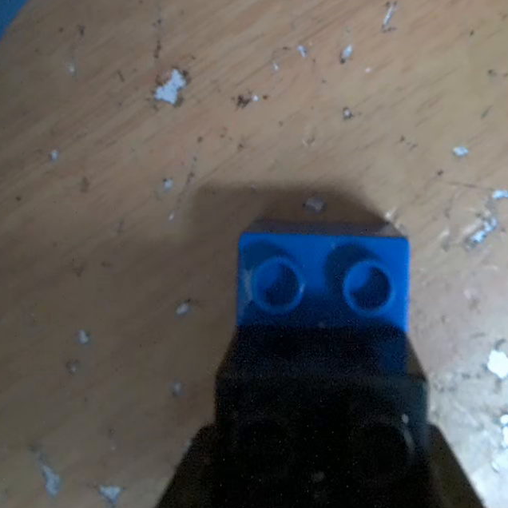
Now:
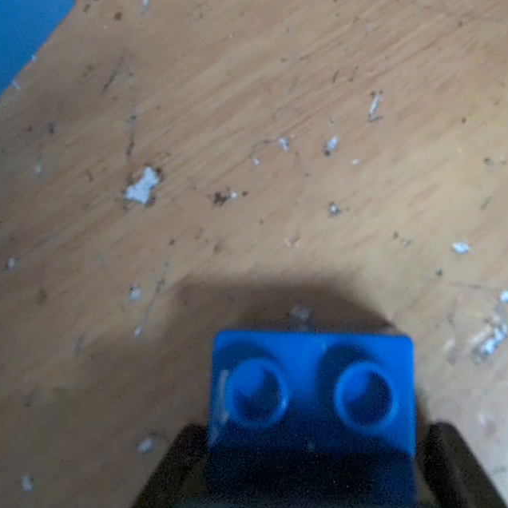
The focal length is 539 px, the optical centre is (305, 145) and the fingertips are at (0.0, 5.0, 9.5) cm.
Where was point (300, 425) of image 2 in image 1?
[314, 309]
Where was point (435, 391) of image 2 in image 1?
[429, 272]
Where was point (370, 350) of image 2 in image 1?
[372, 249]
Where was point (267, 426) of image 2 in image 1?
[287, 311]
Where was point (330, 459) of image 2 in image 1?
[339, 336]
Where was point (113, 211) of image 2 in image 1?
[144, 110]
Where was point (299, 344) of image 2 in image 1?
[312, 244]
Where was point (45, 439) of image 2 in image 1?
[96, 303]
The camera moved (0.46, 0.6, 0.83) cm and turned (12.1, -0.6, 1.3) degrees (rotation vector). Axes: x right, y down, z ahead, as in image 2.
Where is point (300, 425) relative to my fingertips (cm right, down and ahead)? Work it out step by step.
Same point in image 1: (314, 309)
Lens distortion: small
With the camera's turn undone = (314, 309) rotated by (-12.1, 0.6, -1.3) degrees = (326, 444)
Disparity in x = 326 - 300 = 26 px
Pixels from centre = 326 - 305 = 21 px
Depth = (focal length × move right - pixels from centre × move ahead) / disparity = (539 × 0.46 - 21 × 0.83) / 26 = (247.94 - 17.43) / 26 = 230.51 / 26 = 8.9 cm
Right of the camera ≈ -0.1 cm
Down from the camera ≈ 4.3 cm
Offset = (right, down, depth) - fingertips = (-0.1, 4.3, 8.9) - (0.0, 5.0, 9.5) = (-0.1, -0.7, -0.6) cm
Would closing now pinch that exact spot? yes
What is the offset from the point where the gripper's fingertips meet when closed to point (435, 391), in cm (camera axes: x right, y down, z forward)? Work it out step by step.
Same point in image 1: (429, 272)
Lens distortion: small
With the camera's turn undone = (429, 272) rotated by (-12.1, 0.6, -1.3) degrees = (449, 398)
Disparity in x = 449 - 435 = 14 px
Pixels from centre = 449 - 305 = 144 px
Depth = (focal length × move right - pixels from centre × move ahead) / disparity = (539 × 0.46 - 144 × 0.83) / 14 = (247.94 - 119.52) / 14 = 128.42 / 14 = 9.2 cm
Right of the camera ≈ 2.2 cm
Down from the camera ≈ 3.9 cm
Offset = (right, down, depth) - fingertips = (2.2, 3.9, 9.2) - (0.0, 5.0, 9.5) = (2.2, -1.1, -0.3) cm
Would closing now pinch that exact spot? maybe
